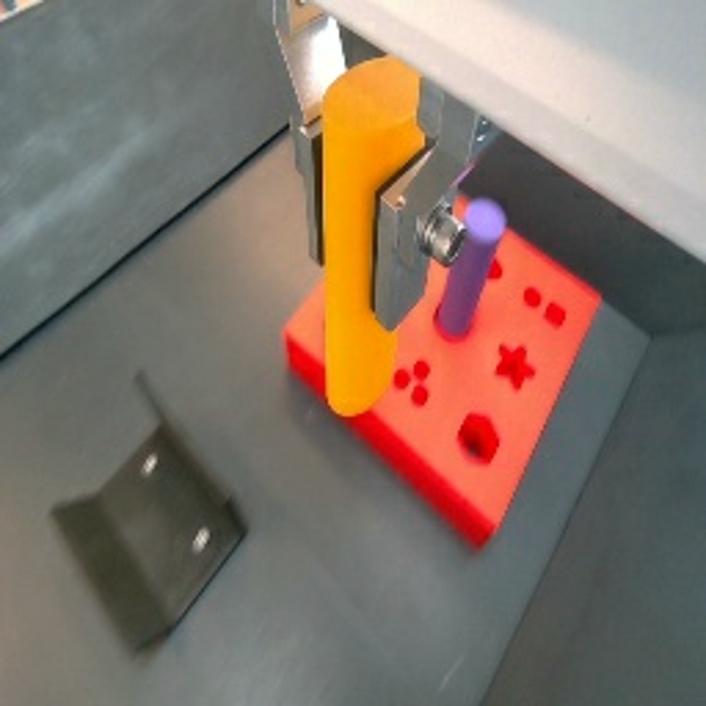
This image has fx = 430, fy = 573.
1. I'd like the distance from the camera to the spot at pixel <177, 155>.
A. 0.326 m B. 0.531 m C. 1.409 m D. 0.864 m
B
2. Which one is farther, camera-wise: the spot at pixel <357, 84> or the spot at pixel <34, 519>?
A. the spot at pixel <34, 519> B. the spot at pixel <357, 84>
A
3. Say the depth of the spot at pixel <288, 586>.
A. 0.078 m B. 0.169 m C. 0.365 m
C
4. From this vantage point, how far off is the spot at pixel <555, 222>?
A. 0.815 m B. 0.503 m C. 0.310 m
B
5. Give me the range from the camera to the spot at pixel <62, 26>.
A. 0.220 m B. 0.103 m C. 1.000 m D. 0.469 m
D
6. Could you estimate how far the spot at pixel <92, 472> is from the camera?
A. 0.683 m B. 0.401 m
B
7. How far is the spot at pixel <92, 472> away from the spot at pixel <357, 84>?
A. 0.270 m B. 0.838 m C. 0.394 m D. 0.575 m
C
